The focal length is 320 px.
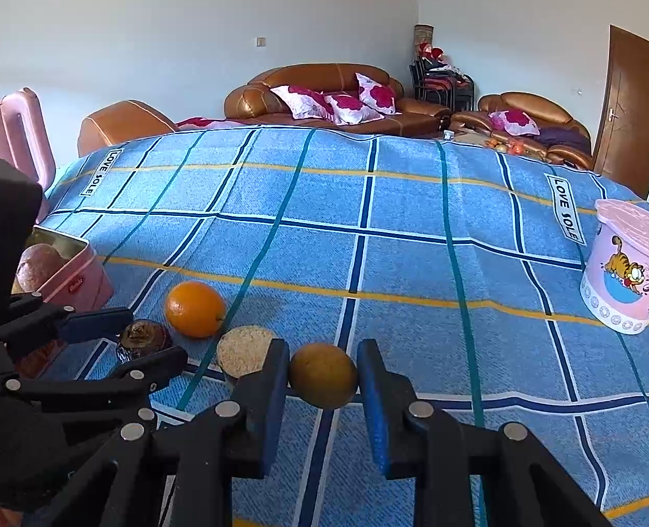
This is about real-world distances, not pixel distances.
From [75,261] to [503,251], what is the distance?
1.156ft

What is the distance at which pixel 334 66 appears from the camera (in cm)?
260.1

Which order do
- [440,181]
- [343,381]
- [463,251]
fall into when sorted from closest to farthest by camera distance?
[343,381]
[463,251]
[440,181]

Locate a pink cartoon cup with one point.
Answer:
[632, 261]

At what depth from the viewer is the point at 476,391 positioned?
150 millimetres

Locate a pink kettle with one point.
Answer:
(13,132)

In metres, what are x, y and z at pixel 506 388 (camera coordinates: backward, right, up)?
(-0.148, 0.102, -0.070)

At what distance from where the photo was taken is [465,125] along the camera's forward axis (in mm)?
2729

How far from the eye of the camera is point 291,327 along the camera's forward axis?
197 millimetres

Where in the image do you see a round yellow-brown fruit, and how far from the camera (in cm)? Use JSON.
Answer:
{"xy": [322, 374], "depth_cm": 10.7}

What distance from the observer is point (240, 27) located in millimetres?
2010

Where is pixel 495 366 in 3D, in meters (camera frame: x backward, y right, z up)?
(-0.162, 0.102, -0.060)

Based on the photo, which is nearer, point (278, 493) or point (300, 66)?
point (278, 493)

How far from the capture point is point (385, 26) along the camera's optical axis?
2.99m

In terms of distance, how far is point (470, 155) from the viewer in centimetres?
32.0

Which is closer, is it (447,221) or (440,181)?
(447,221)

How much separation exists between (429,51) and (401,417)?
4.20 meters

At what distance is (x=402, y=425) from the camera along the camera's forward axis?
0.07 meters

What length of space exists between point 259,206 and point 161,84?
2.29 meters
